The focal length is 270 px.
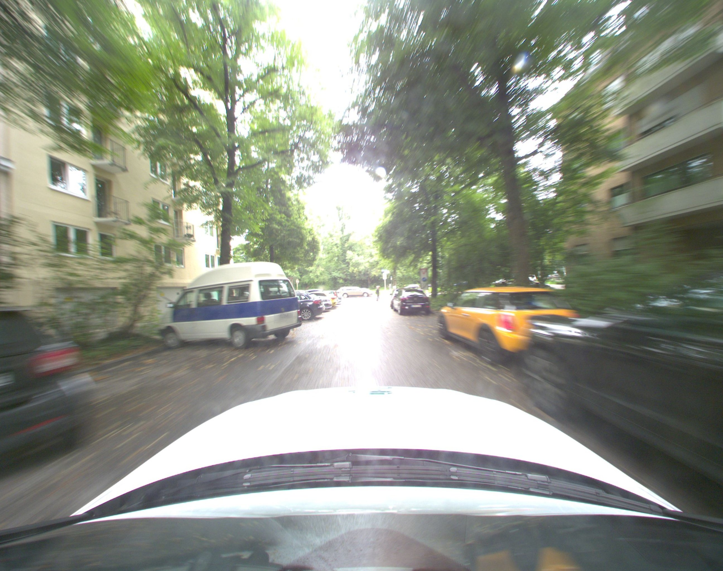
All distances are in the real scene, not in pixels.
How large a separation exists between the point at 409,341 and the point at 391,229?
49.1ft

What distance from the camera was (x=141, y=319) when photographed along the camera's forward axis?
879 cm

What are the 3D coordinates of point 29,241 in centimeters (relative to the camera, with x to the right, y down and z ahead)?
(-777, -98, 624)

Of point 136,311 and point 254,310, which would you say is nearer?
point 254,310

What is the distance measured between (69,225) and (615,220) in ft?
82.5

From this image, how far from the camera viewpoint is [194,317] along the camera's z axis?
792 centimetres

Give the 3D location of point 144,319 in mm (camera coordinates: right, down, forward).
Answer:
(-6914, 1097, 8442)

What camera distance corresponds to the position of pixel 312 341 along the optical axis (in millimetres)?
7718

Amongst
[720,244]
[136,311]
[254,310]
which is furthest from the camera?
[720,244]

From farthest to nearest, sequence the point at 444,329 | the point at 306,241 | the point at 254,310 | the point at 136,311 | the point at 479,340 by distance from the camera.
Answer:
the point at 306,241 → the point at 136,311 → the point at 444,329 → the point at 254,310 → the point at 479,340

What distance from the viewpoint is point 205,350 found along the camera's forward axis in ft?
25.0

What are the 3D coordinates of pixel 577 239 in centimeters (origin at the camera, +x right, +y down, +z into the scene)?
(1363, -281, 1749)

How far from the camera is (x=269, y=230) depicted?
20741 millimetres

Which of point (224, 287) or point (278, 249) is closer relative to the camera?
point (224, 287)

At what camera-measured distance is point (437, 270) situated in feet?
67.9

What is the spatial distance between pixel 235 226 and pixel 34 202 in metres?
7.32

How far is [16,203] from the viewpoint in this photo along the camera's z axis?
10.3m

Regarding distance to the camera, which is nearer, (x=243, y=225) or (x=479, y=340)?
(x=479, y=340)

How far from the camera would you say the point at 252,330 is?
7.04m

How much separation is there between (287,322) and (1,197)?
474 inches

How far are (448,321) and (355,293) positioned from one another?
100ft

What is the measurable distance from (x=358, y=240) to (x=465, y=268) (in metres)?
62.0

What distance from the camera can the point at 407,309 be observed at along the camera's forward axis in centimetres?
1457
